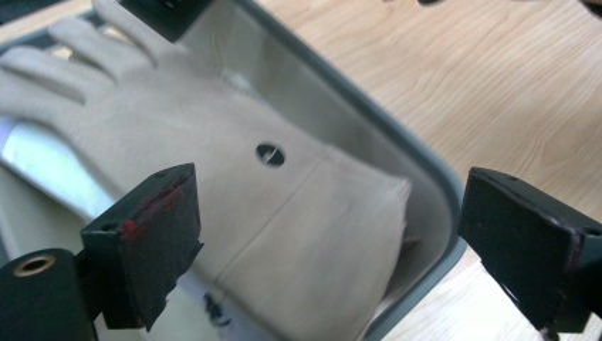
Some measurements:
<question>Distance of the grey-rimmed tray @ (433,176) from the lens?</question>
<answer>Around 16 centimeters.</answer>
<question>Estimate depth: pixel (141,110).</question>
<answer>Around 15 centimeters.</answer>
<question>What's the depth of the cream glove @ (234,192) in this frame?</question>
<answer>Around 14 centimeters.</answer>
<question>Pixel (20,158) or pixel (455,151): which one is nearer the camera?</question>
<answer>Pixel (20,158).</answer>
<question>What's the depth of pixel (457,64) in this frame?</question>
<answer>Around 31 centimeters.</answer>
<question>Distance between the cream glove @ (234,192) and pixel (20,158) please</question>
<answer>Around 12 centimeters.</answer>
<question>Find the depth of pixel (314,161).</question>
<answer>Around 16 centimeters.</answer>
